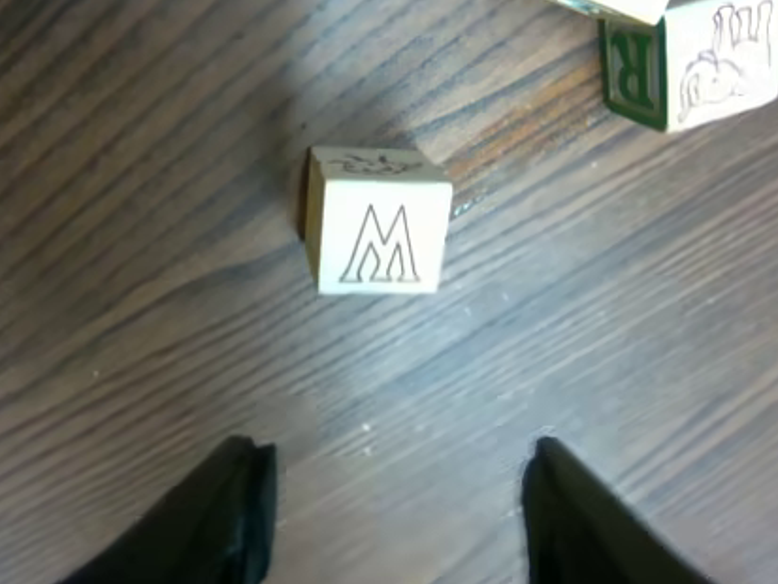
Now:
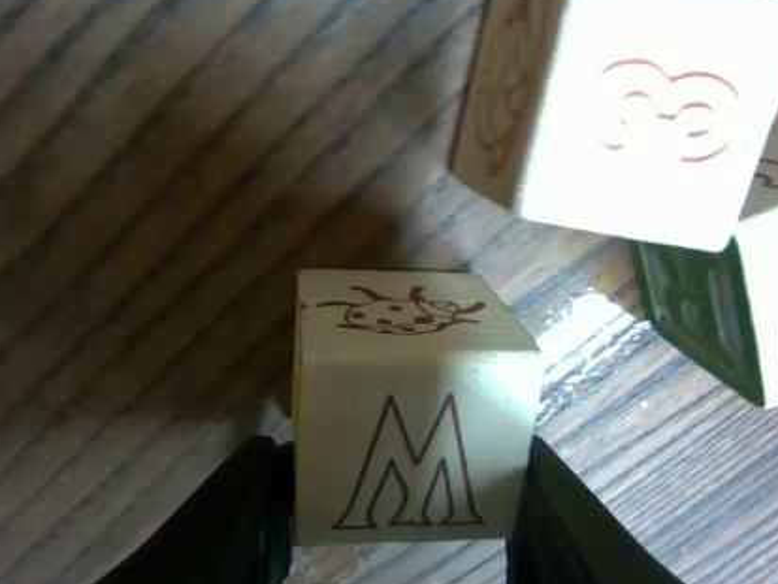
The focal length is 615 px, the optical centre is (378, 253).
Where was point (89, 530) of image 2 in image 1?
[234, 200]
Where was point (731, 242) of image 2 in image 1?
[662, 19]
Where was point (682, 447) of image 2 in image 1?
[614, 199]
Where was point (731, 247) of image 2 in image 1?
[661, 23]
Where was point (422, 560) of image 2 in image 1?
hidden
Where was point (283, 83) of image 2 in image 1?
out of view
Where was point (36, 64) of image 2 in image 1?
out of view
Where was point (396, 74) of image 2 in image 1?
out of view
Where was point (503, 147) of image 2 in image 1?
out of view
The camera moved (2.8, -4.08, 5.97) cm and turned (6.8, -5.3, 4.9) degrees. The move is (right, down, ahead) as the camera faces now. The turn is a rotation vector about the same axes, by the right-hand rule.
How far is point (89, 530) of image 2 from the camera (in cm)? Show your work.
Same point in image 1: (234, 200)
Lens distortion: small
Without the rotation = (234, 200) rotated by (-6.8, 5.3, -4.9) degrees = (292, 283)
Disparity in y = 283 - 530 = -247 px
Pixels from centre = 283 - 253 = 30 px
Depth = (focal length * move down - pixels from centre * move ahead) / disparity = (615 * (-4.08) - 30 * 5.97) / (-247) = (-2509.2 - 179.1) / (-247) = -2688.3 / (-247) = 10.9 cm
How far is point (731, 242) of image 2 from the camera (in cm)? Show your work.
Same point in image 1: (662, 19)
Lens distortion: small
Without the rotation = (662, 19) rotated by (-6.8, 5.3, -4.9) degrees = (702, 65)
Disparity in y = 65 - 242 = -177 px
Pixels from centre = 65 - 253 = -188 px
Depth = (focal length * move down - pixels from centre * move ahead) / disparity = (615 * (-4.08) - (-188) * 5.97) / (-177) = (-2509.2 - (-1122.36)) / (-177) = -1386.84 / (-177) = 7.8 cm
